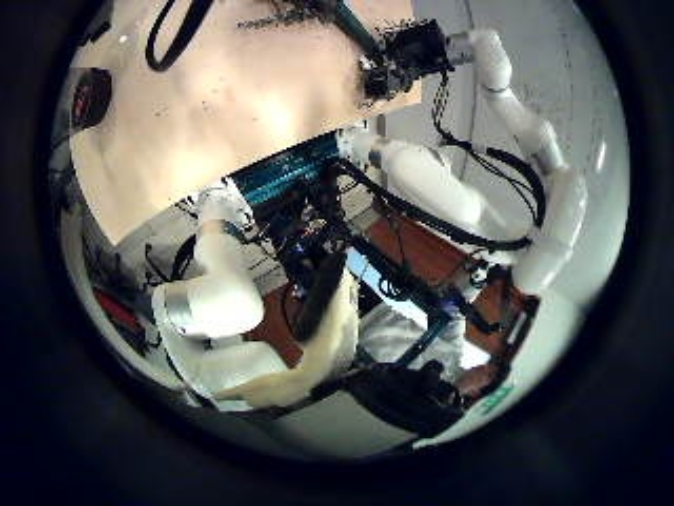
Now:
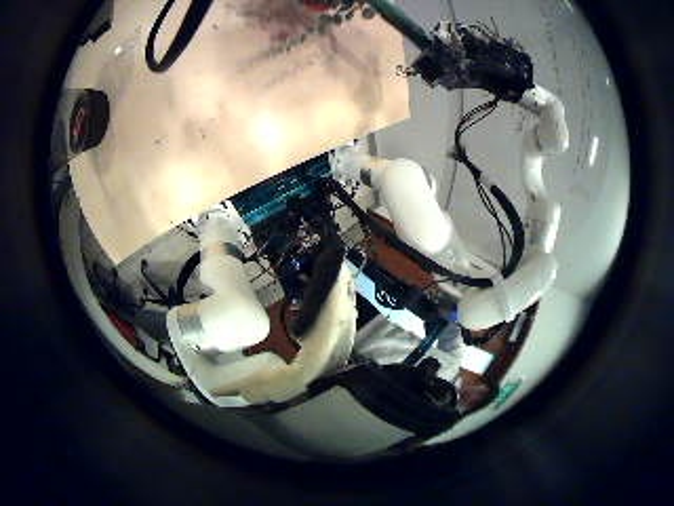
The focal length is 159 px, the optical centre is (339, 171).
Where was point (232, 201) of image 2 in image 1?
[234, 179]
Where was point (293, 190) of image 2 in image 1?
[298, 170]
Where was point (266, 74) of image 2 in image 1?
[270, 51]
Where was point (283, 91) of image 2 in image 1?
[287, 68]
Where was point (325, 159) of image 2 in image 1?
[331, 138]
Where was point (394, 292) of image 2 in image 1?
[399, 283]
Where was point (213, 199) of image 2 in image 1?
[214, 177]
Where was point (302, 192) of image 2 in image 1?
[307, 173]
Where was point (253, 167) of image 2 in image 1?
[256, 145]
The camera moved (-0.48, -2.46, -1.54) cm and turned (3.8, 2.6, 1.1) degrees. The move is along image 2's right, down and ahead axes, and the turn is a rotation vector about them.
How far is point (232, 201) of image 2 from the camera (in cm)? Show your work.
In image 1: (234, 179)
Lens distortion: too large to triangulate
Depth by eye ≈ 37.4 cm
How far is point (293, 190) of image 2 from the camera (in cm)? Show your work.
In image 1: (298, 170)
Lens distortion: small
Corrected for the turn = (298, 170) rotated by (-3.8, -2.6, -1.1) degrees = (290, 181)
Disparity in y = 181 - 190 = -9 px, too small to triangulate
Depth by eye ≈ 48.9 cm
